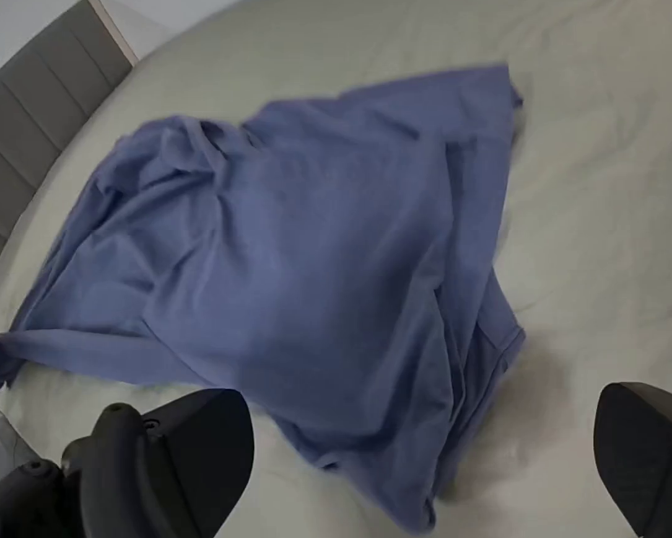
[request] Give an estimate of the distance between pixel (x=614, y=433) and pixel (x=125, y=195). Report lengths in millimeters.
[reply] My estimate is 423 millimeters.
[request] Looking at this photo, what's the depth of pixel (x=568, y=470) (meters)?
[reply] 0.112 meters or so.
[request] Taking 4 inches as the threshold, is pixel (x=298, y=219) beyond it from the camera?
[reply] Yep.
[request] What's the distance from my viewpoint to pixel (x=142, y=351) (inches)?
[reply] About 10.5 inches.
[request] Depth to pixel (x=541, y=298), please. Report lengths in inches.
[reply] Looks like 6.0 inches.
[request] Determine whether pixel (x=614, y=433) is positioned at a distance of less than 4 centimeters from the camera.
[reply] Nope.
